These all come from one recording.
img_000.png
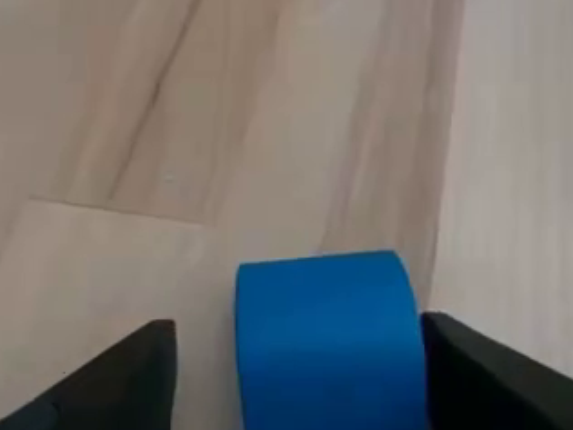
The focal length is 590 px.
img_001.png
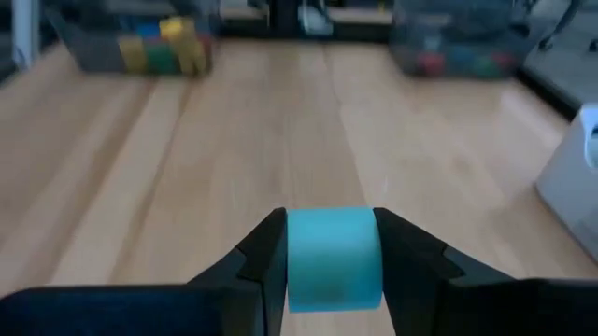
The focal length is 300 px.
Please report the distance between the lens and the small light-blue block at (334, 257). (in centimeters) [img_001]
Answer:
Maybe 9.3 centimeters.
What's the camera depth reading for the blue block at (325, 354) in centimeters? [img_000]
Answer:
Somewhere near 9.0 centimeters.
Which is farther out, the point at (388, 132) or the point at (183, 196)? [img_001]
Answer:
The point at (388, 132) is farther.
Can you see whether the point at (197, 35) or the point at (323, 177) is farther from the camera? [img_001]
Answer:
That would be the point at (197, 35).
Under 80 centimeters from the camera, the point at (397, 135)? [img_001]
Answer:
yes
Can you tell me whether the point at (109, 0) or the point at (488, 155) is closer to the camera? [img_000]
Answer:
It's the point at (488, 155).
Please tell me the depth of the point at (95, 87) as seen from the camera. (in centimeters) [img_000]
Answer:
I'd estimate 15.0 centimeters.
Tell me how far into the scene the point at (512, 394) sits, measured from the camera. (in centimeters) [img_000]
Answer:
The depth is 7.6 centimeters.
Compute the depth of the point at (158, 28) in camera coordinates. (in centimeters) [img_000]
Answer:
Roughly 16.0 centimeters from the viewpoint.
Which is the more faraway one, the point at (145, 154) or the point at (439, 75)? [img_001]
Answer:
That's the point at (439, 75).
